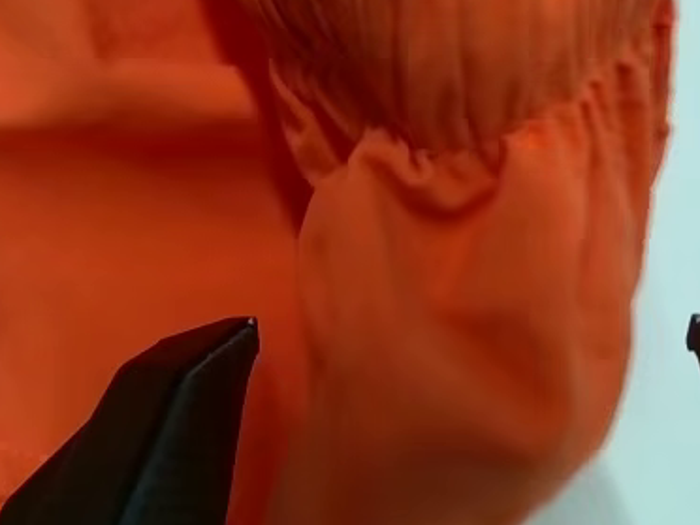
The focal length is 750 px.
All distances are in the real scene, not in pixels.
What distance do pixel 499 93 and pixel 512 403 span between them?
0.034 m

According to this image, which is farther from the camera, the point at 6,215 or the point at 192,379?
the point at 6,215

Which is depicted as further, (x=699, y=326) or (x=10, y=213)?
(x=10, y=213)

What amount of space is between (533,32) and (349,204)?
2.8 cm

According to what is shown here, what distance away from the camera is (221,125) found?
126mm

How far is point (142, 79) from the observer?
125 mm

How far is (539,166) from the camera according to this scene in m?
0.079

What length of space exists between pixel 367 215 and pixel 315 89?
0.022m

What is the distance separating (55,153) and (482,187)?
0.274 feet

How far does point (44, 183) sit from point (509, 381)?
0.301ft

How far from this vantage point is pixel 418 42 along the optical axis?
0.249 feet

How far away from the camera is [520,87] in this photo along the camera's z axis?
78 mm

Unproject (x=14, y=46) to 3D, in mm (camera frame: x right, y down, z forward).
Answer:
(-58, -37, 131)

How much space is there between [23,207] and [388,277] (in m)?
0.079

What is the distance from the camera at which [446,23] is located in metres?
0.074

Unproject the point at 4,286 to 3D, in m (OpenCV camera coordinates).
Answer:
(-0.059, 0.004, 0.132)

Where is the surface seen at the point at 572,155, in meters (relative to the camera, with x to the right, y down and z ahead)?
(0.025, -0.012, 0.082)

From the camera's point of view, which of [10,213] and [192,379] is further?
[10,213]

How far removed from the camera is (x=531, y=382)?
0.266 ft

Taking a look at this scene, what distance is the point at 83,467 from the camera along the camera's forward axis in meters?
0.068

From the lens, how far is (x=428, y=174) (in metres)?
0.082
